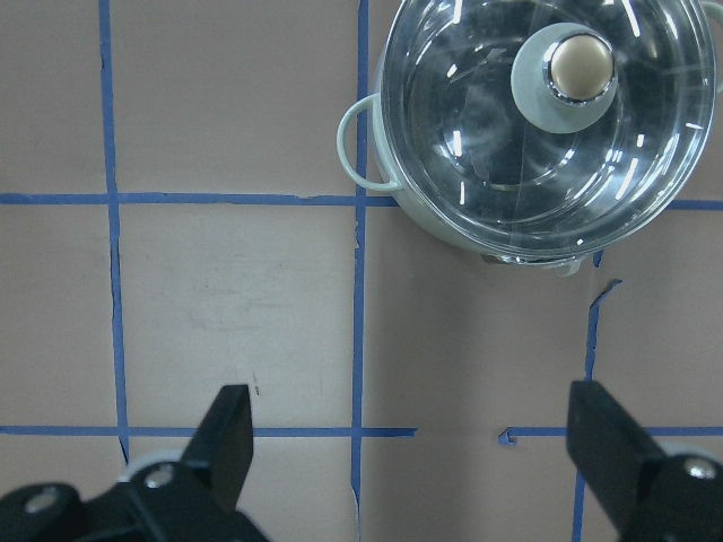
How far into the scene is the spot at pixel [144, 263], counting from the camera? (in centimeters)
51.5 centimeters

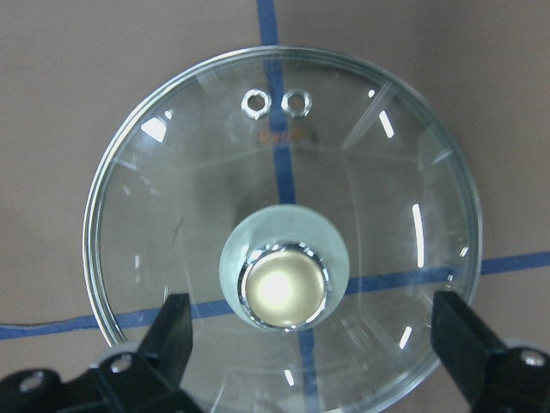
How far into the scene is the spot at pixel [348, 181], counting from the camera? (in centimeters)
23.9 centimeters

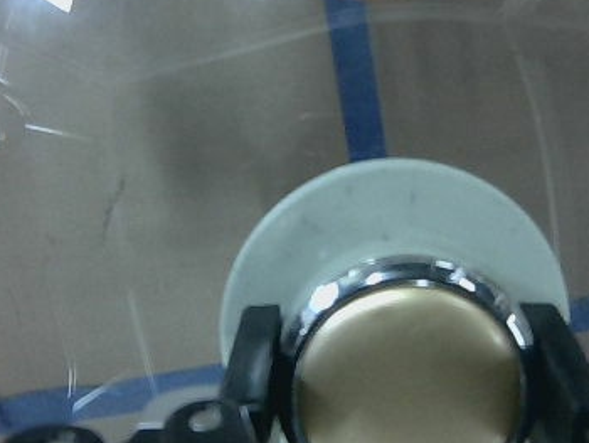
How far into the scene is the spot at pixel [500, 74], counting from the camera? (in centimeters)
19.4 centimeters

